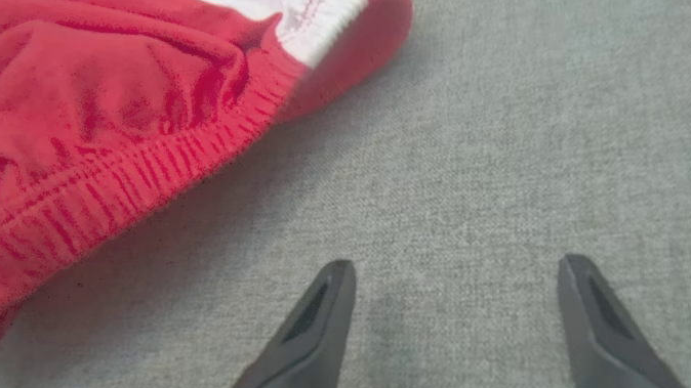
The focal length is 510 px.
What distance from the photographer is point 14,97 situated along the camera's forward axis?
0.405 ft

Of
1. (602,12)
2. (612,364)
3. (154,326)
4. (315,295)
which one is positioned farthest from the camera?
(154,326)

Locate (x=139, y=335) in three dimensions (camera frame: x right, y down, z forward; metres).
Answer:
(-0.051, 0.036, 0.141)

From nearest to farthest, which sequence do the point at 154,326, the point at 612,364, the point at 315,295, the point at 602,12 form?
the point at 612,364, the point at 315,295, the point at 602,12, the point at 154,326

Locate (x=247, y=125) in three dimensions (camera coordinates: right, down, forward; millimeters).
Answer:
(-22, -16, 121)

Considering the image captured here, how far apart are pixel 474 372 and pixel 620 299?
0.101 ft

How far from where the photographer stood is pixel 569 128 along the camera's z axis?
10.5 centimetres

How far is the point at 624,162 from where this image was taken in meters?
0.095

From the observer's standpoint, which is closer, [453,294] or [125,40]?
[453,294]

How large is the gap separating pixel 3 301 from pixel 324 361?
0.080 metres

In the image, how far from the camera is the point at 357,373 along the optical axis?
106 millimetres

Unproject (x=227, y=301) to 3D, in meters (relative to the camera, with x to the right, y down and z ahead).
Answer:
(-0.028, 0.026, 0.131)

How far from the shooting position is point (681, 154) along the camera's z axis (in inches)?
3.54

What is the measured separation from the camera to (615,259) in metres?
0.088

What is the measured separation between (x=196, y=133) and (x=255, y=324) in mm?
46

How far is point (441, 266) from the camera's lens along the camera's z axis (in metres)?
0.106

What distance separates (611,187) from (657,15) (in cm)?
4.7

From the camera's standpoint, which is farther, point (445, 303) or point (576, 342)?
point (445, 303)

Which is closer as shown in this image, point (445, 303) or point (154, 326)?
point (445, 303)

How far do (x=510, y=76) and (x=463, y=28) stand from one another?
0.025 metres

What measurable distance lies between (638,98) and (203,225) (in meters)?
0.116

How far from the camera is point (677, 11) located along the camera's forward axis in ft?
0.342

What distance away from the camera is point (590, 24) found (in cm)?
11.5
